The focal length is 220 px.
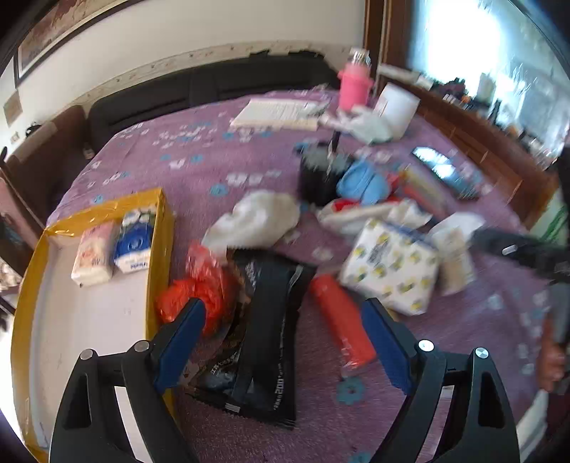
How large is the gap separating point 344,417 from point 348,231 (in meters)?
0.171

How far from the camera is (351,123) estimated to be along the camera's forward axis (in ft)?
1.288

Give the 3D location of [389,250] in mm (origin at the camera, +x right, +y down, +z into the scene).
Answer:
(80, 8, 153)

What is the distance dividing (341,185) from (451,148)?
1.259 ft

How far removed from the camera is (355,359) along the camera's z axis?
13.3cm

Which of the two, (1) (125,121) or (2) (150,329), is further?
(1) (125,121)

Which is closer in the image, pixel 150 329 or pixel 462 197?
pixel 150 329

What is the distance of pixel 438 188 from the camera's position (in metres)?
0.295

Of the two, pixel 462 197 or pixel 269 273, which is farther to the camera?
pixel 462 197

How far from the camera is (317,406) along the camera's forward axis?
0.121m

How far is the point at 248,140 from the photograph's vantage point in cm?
36.5

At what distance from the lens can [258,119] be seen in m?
0.430

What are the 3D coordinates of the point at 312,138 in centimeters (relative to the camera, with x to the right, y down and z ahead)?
(5.2, -18.7, 37.3)

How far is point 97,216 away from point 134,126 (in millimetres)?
482

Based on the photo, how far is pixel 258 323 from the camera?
12.9 centimetres

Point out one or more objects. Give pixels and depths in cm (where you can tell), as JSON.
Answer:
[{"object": "red tube", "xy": [341, 324], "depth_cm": 14.9}, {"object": "yellow-rimmed box", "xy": [162, 228], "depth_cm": 19.2}, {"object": "black packet", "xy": [270, 320], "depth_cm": 13.1}, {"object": "orange bag", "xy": [200, 295]}, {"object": "pink tissue pack", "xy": [93, 255]}, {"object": "blue tissue pack", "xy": [134, 242], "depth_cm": 18.1}]

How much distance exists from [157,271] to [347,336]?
159mm

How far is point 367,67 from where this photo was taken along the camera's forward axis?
15.79 inches
